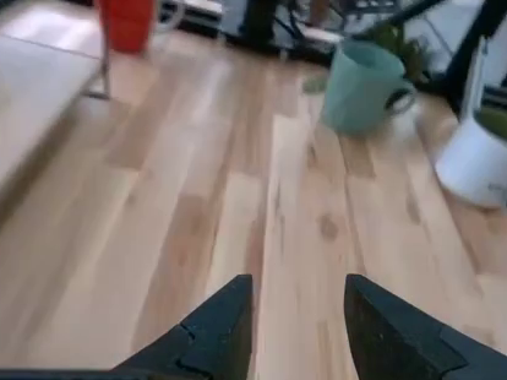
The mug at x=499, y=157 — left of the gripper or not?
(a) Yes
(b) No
(b) No
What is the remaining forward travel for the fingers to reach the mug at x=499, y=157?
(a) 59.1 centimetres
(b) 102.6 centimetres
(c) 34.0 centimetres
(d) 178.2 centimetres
(c) 34.0 centimetres
